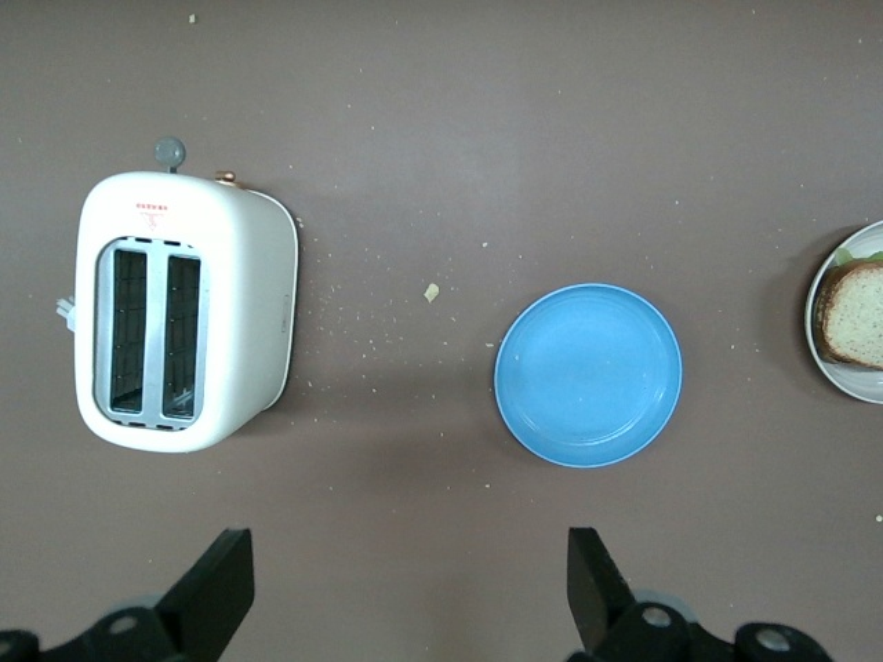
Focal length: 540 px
Which is closest to the gripper fingers — the blue plate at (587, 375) or the toaster?
the toaster
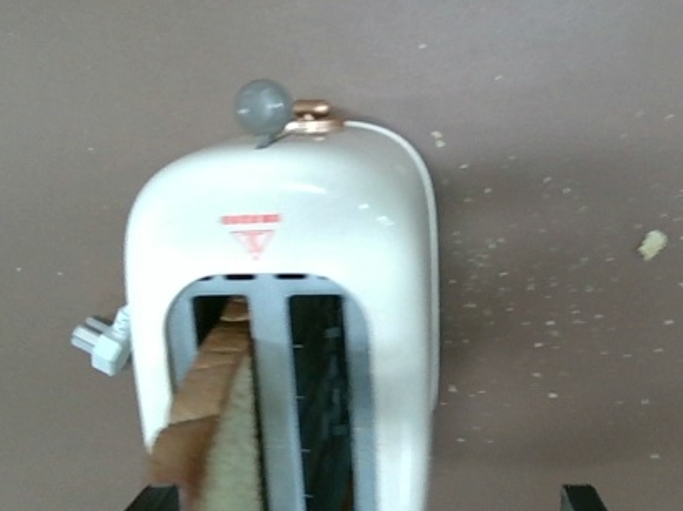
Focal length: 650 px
Which is closest to the gripper fingers — the toaster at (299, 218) or the bread slice at (205, 451)?
the bread slice
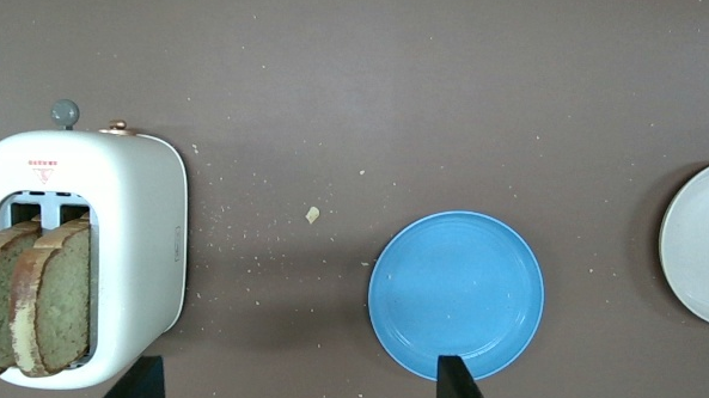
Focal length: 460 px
Which is closest to the gripper fingers — the toaster or the blue plate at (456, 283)?
the toaster
